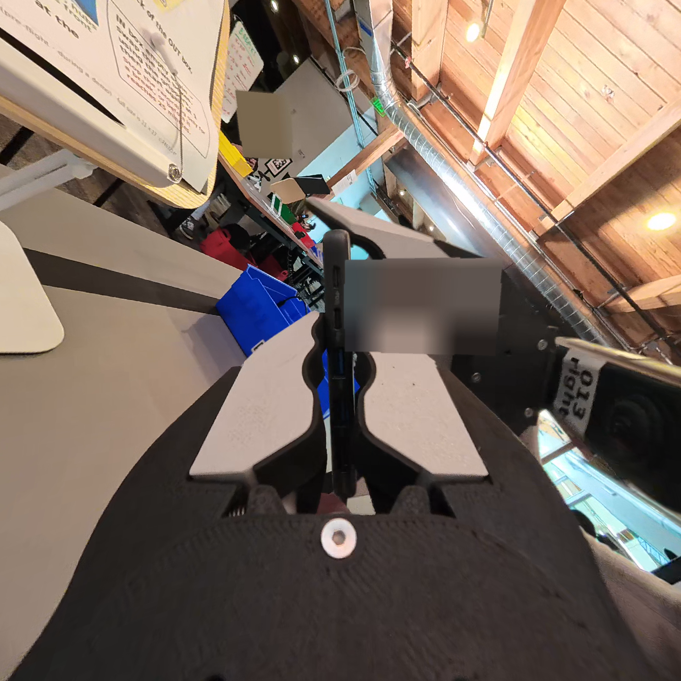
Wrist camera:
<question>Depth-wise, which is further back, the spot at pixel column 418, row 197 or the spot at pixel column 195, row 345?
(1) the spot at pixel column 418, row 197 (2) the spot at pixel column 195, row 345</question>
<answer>(1) the spot at pixel column 418, row 197</answer>
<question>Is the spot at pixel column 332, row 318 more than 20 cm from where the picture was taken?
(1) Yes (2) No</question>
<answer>(2) No</answer>
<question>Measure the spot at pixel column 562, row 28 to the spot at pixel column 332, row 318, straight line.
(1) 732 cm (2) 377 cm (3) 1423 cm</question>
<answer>(2) 377 cm</answer>
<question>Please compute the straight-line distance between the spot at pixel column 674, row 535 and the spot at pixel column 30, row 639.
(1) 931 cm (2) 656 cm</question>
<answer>(2) 656 cm</answer>
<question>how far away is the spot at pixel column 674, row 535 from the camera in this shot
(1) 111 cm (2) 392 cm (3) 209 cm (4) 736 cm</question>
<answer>(2) 392 cm</answer>
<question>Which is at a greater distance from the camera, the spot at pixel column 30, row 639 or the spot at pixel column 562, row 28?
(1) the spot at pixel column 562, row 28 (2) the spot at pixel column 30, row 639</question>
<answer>(1) the spot at pixel column 562, row 28</answer>
